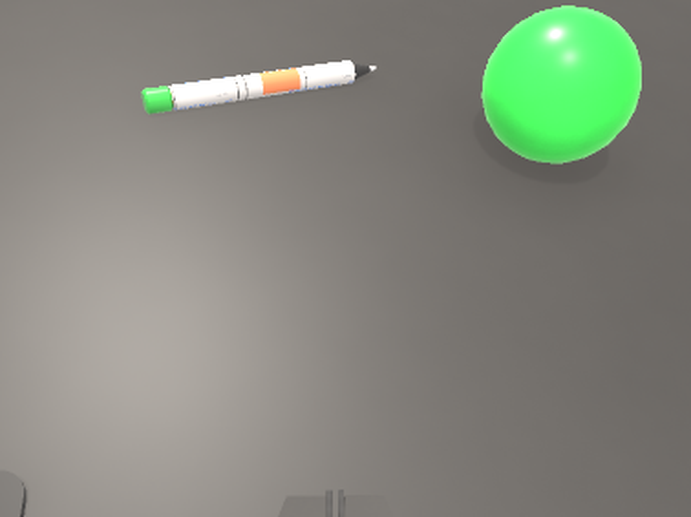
<question>Please tell me the depth of the marker located at x=251, y=86 as seen from the camera.
[A] 296 mm [B] 590 mm</question>
<answer>[A] 296 mm</answer>
<question>Give me the range from the camera to the spot at pixel x=33, y=329.
[A] 327 mm [B] 201 mm</question>
<answer>[B] 201 mm</answer>
<question>The ball located at x=562, y=84 or the spot at pixel x=233, y=48: which one is nearer the camera?
[A] the spot at pixel x=233, y=48 [B] the ball located at x=562, y=84</question>
<answer>[B] the ball located at x=562, y=84</answer>
<question>How far does the spot at pixel x=183, y=402 lie from the point of view of this shot?
[A] 191 mm [B] 30 mm [C] 103 mm [D] 55 mm</question>
<answer>[A] 191 mm</answer>
